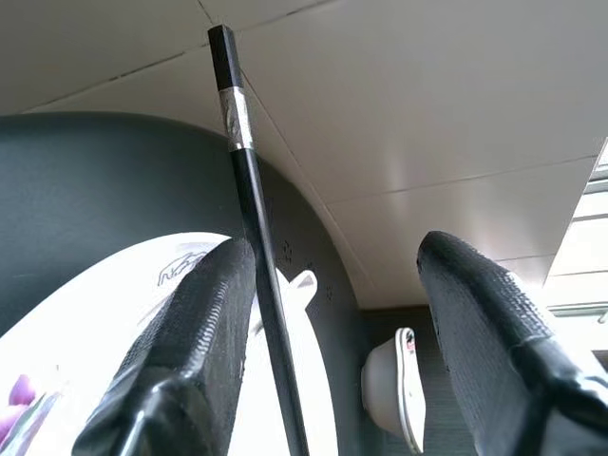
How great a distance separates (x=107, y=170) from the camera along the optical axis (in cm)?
16.2

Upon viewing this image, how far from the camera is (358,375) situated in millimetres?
447

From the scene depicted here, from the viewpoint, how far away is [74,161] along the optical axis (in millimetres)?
149

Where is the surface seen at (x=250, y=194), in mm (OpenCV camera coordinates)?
(-19, -10, 136)

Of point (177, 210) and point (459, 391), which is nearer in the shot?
point (459, 391)

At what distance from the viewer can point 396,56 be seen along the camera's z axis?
24.8 centimetres

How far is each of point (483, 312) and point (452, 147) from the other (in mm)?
288

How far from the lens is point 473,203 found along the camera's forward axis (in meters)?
0.402

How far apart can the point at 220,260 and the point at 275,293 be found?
0.052m

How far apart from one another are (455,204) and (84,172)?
1.160ft

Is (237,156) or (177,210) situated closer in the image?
(237,156)

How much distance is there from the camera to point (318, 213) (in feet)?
1.381

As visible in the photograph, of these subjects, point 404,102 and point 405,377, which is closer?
point 404,102

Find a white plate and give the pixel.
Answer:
(113, 313)

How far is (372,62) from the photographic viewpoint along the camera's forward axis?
252 mm

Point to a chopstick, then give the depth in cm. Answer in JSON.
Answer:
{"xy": [255, 218], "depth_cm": 13.5}

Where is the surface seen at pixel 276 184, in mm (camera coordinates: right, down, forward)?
(-23, -33, 335)

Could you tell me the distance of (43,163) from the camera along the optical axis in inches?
5.41

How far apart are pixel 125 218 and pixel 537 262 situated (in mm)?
556
